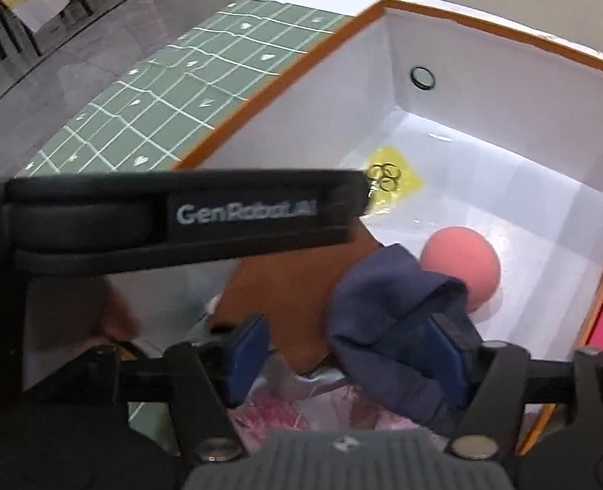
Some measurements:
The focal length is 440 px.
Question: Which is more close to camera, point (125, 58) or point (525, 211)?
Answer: Point (525, 211)

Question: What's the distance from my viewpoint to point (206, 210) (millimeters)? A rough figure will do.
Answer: 89 mm

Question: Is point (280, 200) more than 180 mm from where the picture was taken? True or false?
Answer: False

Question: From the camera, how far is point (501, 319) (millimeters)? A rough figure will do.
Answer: 251 mm

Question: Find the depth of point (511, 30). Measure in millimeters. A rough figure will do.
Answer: 239 mm

